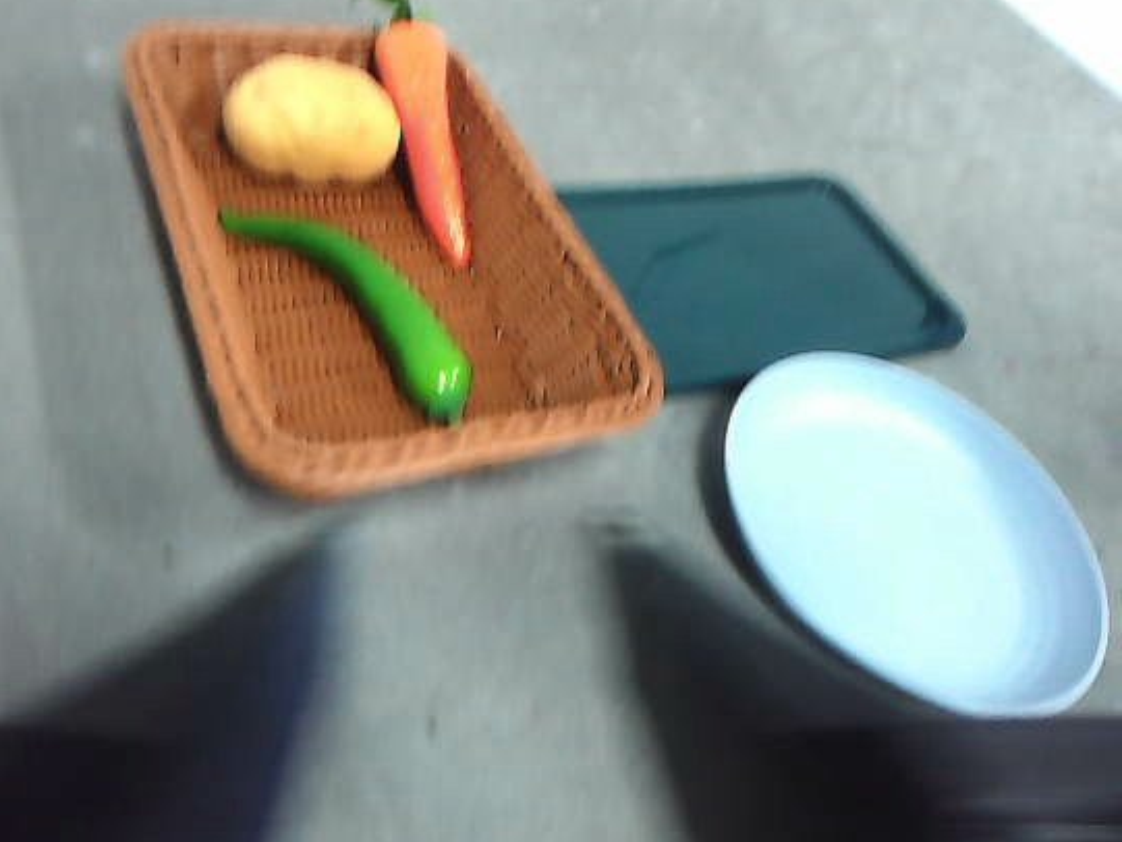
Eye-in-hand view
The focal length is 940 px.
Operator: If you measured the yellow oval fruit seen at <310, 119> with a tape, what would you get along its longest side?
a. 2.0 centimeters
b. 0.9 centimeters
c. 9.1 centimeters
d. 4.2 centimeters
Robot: c. 9.1 centimeters
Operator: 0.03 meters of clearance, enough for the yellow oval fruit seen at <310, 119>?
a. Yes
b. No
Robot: b. No
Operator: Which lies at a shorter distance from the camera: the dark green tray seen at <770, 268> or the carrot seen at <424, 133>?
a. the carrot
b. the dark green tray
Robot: a. the carrot
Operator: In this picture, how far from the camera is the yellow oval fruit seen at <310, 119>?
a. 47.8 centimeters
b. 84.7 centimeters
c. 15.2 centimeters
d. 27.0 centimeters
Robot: a. 47.8 centimeters
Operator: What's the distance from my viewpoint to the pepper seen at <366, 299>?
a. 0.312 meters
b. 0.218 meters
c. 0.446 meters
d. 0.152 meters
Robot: c. 0.446 meters
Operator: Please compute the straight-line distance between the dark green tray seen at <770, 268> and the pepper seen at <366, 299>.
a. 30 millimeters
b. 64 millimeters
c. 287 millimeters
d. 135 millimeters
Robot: c. 287 millimeters
